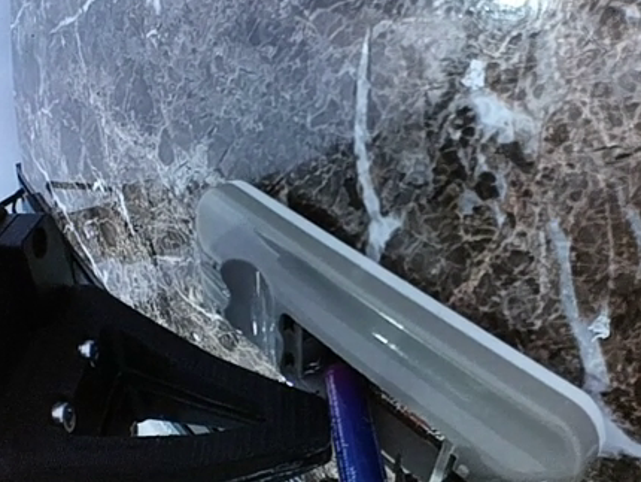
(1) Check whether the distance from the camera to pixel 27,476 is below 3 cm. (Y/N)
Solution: N.
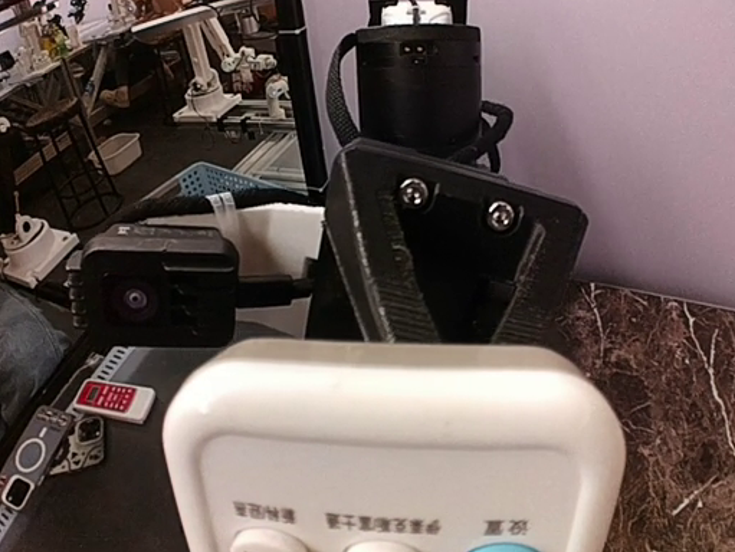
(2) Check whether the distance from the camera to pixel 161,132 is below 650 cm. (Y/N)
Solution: Y.
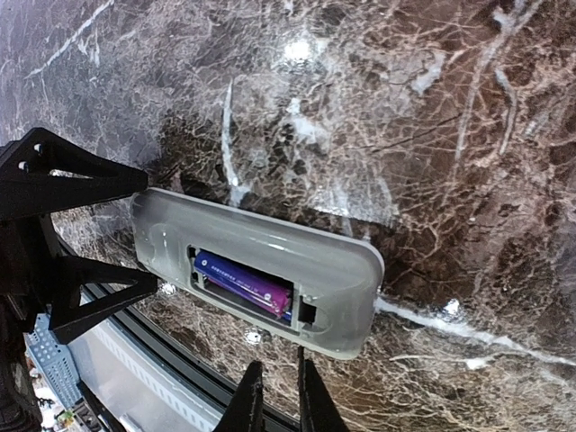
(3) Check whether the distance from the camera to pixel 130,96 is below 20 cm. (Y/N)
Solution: Y.
